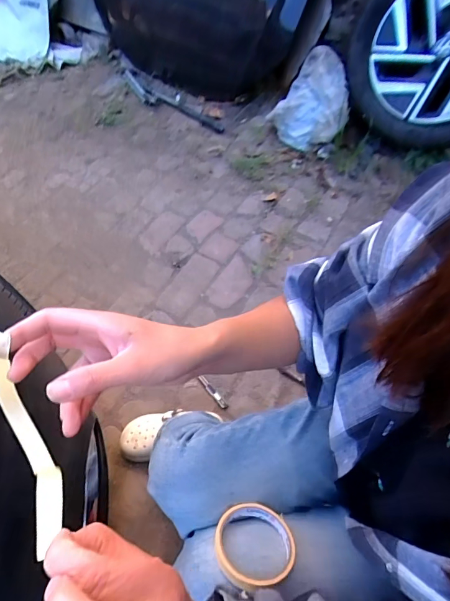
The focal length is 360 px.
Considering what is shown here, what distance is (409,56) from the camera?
1226 millimetres

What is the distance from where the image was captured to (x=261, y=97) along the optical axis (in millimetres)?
1691

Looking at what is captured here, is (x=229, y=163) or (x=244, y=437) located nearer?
(x=244, y=437)

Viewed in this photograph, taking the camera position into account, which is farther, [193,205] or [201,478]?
[193,205]

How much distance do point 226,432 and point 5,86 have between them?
2.267 meters

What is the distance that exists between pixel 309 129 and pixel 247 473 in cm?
136.2

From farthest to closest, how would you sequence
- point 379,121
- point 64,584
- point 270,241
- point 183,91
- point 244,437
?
point 183,91 → point 379,121 → point 270,241 → point 244,437 → point 64,584

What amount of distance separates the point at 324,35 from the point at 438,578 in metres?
1.813

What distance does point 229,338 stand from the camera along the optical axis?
32.6 cm

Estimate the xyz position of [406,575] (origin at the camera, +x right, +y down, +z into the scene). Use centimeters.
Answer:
(13.5, 20.4, 26.7)

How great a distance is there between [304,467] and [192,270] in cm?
81.1

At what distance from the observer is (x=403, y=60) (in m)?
1.238

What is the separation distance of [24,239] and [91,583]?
133.1cm

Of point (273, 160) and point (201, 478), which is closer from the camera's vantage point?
point (201, 478)

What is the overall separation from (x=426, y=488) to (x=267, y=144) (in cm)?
146.3

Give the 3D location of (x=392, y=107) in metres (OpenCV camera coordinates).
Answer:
(0.618, -0.710, 1.326)

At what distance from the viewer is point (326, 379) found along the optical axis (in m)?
0.376

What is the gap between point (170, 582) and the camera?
201 mm

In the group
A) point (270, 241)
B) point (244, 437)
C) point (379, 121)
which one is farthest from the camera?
point (379, 121)

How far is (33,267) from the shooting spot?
1238 millimetres

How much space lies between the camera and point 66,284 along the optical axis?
4.004 feet

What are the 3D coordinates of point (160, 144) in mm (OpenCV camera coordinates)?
(-283, -680, 1564)

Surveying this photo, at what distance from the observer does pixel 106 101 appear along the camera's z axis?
1759 mm
